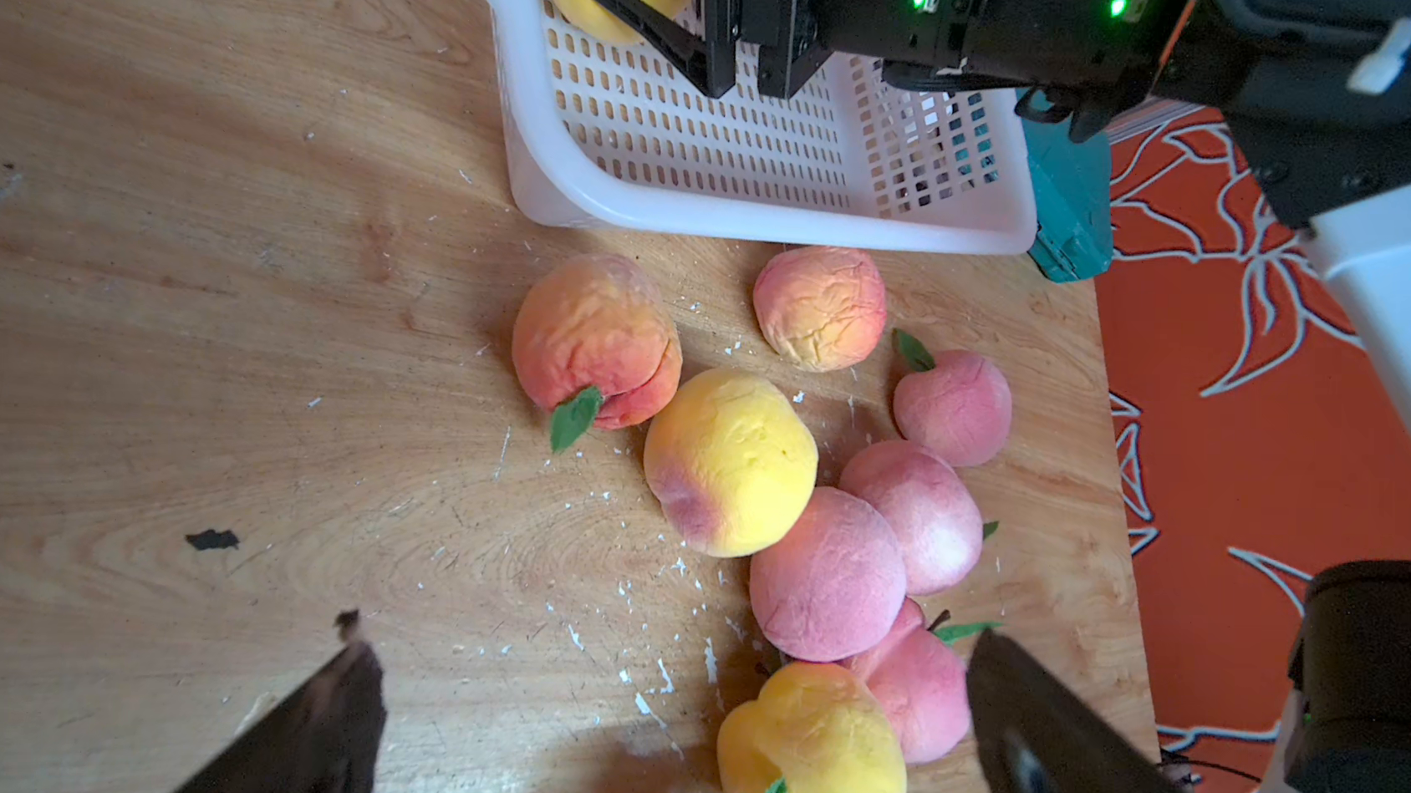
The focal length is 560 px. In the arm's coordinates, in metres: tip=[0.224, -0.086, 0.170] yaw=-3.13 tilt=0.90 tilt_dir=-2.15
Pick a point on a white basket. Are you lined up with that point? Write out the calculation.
White basket: at (866, 164)
Going straight down, the gripper lands at: (426, 576)
Error right in the picture ≈ 0.288 m
Error up in the picture ≈ 0.255 m
Picture right, in the arm's axes = (cos(yaw), sin(yaw)) = (cos(-3.13), sin(-3.13)) = (-1.000, -0.012)
Picture up, in the arm's axes = (-sin(yaw), cos(yaw)) = (0.012, -1.000)
Move = error right × picture right + error up × picture up = 0.288 × (-1.000, -0.012) + 0.255 × (0.012, -1.000) = (-0.285, -0.258) m
Goal = tip + move = (0.224, -0.086) + (-0.285, -0.258) = (-0.061, -0.344) m
Distance to move = √((-0.285)² + (-0.258)²) = 0.384 m
Lined up (within 0.02 m)? 0.384 ≥ 0.02, so no
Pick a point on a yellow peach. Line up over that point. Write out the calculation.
Yellow peach: at (732, 456)
Going straight down, the gripper lands at: (426, 576)
Error right in the picture ≈ 0.102 m
Error up in the picture ≈ 0.043 m
Picture right, in the arm's axes = (cos(yaw), sin(yaw)) = (cos(-3.13), sin(-3.13)) = (-1.000, -0.012)
Picture up, in the arm's axes = (-sin(yaw), cos(yaw)) = (0.012, -1.000)
Move = error right × picture right + error up × picture up = 0.102 × (-1.000, -0.012) + 0.043 × (0.012, -1.000) = (-0.101, -0.044) m
Goal = tip + move = (0.224, -0.086) + (-0.101, -0.044) = (0.123, -0.130) m
Distance to move = √((-0.101)² + (-0.044)²) = 0.110 m
Already lined up (within 0.02 m)? 0.110 ≥ 0.02, so no
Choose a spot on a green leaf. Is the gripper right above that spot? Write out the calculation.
Green leaf: at (576, 414)
Going straight down, the gripper lands at: (426, 576)
Error right in the picture ≈ 0.044 m
Error up in the picture ≈ 0.058 m
Picture right, in the arm's axes = (cos(yaw), sin(yaw)) = (cos(-3.13), sin(-3.13)) = (-1.000, -0.012)
Picture up, in the arm's axes = (-sin(yaw), cos(yaw)) = (0.012, -1.000)
Move = error right × picture right + error up × picture up = 0.044 × (-1.000, -0.012) + 0.058 × (0.012, -1.000) = (-0.043, -0.059) m
Goal = tip + move = (0.224, -0.086) + (-0.043, -0.059) = (0.181, -0.145) m
Distance to move = √((-0.043)² + (-0.059)²) = 0.073 m
Lined up (within 0.02 m)? 0.073 ≥ 0.02, so no
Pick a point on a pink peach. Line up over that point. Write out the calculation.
Pink peach: at (893, 474)
Going straight down, the gripper lands at: (426, 576)
Error right in the picture ≈ 0.230 m
Error up in the picture ≈ 0.039 m
Picture right, in the arm's axes = (cos(yaw), sin(yaw)) = (cos(-3.13), sin(-3.13)) = (-1.000, -0.012)
Picture up, in the arm's axes = (-sin(yaw), cos(yaw)) = (0.012, -1.000)
Move = error right × picture right + error up × picture up = 0.230 × (-1.000, -0.012) + 0.039 × (0.012, -1.000) = (-0.230, -0.042) m
Goal = tip + move = (0.224, -0.086) + (-0.230, -0.042) = (-0.006, -0.128) m
Distance to move = √((-0.230)² + (-0.042)²) = 0.234 m
Already lined up (within 0.02 m)? 0.234 ≥ 0.02, so no
